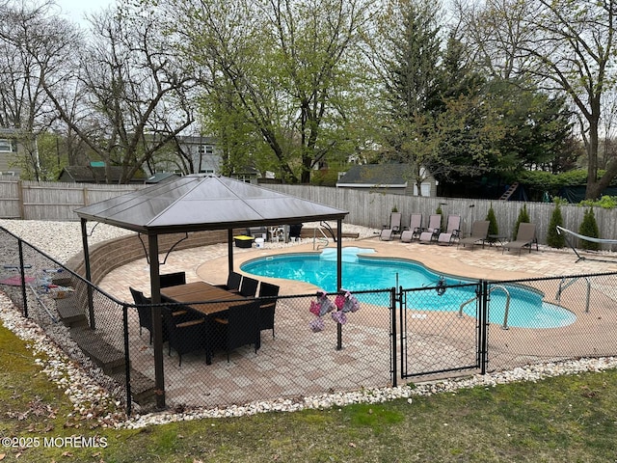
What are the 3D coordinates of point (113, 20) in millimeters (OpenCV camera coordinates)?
(-10444, -11269, 23391)

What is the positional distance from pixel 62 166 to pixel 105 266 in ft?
120

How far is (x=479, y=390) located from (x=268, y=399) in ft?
8.13

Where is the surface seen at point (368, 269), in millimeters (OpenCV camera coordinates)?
(1919, 1213, 13922)

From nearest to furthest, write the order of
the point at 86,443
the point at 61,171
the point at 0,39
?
the point at 86,443 < the point at 0,39 < the point at 61,171

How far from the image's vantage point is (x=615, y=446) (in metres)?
4.01

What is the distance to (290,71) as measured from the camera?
24094 millimetres

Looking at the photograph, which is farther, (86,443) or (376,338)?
(376,338)

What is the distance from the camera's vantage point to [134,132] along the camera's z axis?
1151 inches

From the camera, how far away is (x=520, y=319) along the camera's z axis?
27.4 feet

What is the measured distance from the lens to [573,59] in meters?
18.3

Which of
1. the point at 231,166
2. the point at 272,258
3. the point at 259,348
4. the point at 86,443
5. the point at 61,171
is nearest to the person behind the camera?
the point at 86,443

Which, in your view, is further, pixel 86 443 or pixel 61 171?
pixel 61 171

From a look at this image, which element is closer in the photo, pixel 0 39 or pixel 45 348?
pixel 45 348

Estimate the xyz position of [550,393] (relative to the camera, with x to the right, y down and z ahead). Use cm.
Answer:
(281, 187, 507)

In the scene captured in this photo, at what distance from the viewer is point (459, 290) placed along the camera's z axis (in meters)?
9.83

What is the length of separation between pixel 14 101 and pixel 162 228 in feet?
102

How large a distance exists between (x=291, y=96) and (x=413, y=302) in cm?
1885

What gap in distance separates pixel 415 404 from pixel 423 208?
14.3 metres

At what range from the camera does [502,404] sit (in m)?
4.80

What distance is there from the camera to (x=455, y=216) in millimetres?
16891

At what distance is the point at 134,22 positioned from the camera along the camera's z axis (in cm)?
2295

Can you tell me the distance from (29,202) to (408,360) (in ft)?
56.6
